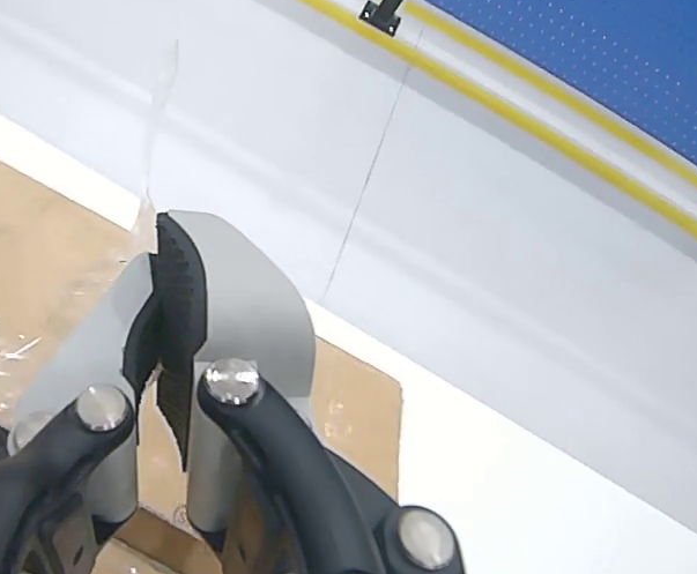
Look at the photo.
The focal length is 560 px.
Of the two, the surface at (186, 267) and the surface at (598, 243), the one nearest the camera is the surface at (186, 267).
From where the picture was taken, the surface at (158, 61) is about 1.35 meters away.
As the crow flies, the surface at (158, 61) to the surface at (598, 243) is 1.38 meters.
